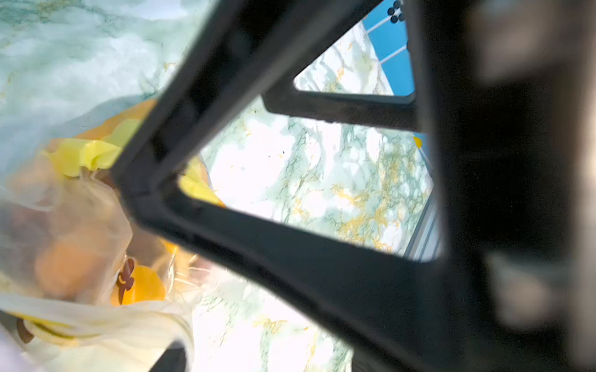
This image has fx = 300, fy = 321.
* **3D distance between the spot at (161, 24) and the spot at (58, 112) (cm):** 11.5
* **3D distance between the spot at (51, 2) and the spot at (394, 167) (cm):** 45.8
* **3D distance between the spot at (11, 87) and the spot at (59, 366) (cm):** 16.1
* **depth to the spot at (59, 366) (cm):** 16.3
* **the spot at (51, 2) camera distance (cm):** 19.0
